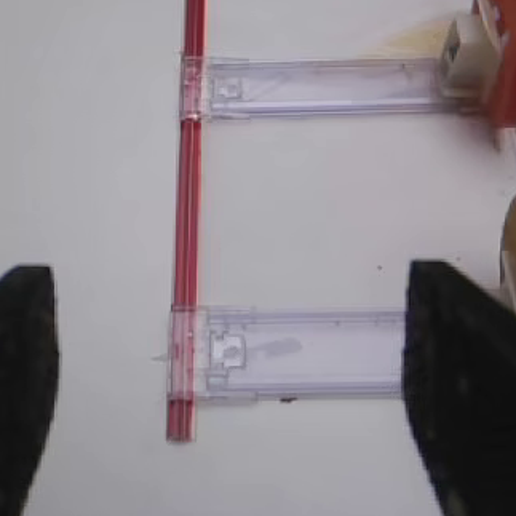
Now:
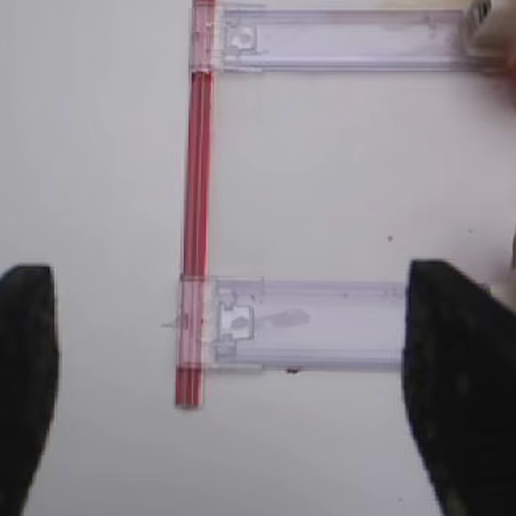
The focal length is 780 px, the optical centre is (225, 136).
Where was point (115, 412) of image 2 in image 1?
[104, 447]
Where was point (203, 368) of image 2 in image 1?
[195, 399]
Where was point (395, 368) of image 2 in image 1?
[391, 390]
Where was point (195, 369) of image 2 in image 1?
[187, 401]
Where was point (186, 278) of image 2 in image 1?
[176, 309]
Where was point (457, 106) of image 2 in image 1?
[437, 143]
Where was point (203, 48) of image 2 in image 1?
[192, 98]
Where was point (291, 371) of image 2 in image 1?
[285, 400]
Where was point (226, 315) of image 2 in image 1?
[217, 344]
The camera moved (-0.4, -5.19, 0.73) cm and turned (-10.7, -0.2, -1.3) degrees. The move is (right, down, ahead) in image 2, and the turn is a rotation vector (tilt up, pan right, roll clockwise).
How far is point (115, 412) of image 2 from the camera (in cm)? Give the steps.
Same point in image 1: (104, 447)
Lens distortion: small
Without the rotation = (104, 447) rotated by (10.7, 0.2, 1.3) degrees = (108, 285)
Parallax in y = 285 − 412 = -127 px
Pixels from centre = 285 − 136 = 149 px
Depth = (focal length × move down − pixels from centre × move ahead) ÷ parallax = (780 × (-5.19) − 149 × 0.73) ÷ (-127) = (-4048.2 − 108.77) ÷ (-127) = -4156.97 ÷ (-127) = 32.7 cm
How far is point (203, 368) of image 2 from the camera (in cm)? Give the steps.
Same point in image 1: (195, 399)
Lens distortion: small
Without the rotation = (195, 399) rotated by (10.7, 0.2, 1.3) degrees = (195, 244)
Parallax in y = 244 − 368 = -124 px
Pixels from centre = 244 − 136 = 108 px
Depth = (focal length × move down − pixels from centre × move ahead) ÷ parallax = (780 × (-5.19) − 108 × 0.73) ÷ (-124) = (-4048.2 − 78.84) ÷ (-124) = -4127.04 ÷ (-124) = 33.3 cm
